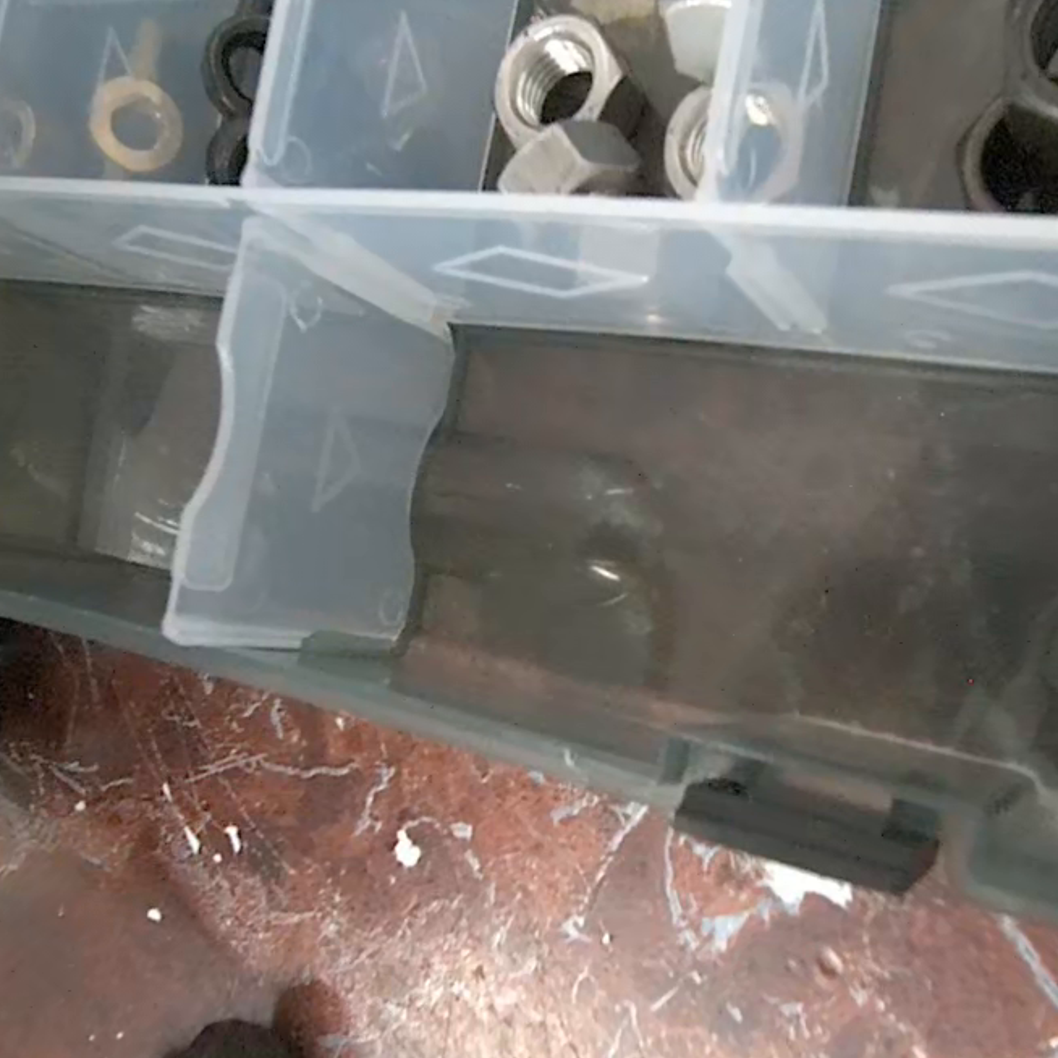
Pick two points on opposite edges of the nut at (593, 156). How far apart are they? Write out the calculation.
Real size ≈ 2.1 cm
Edges: (513, 156), (638, 156)
Apparent size = 638 − 513 = 125 px
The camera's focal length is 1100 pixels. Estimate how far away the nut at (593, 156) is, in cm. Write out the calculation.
Distance from the camera = focal length × real size ÷ apparent size = 1100 × 2.1 ÷ 125 = 18.5 cm
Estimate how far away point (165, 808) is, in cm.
23.1
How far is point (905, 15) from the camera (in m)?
0.183
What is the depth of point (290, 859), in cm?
21.6
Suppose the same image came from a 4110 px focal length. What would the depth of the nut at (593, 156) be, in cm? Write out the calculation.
Distance from the camera = focal length × real size ÷ apparent size = 4110 × 2.1 ÷ 125 = 69.0 cm
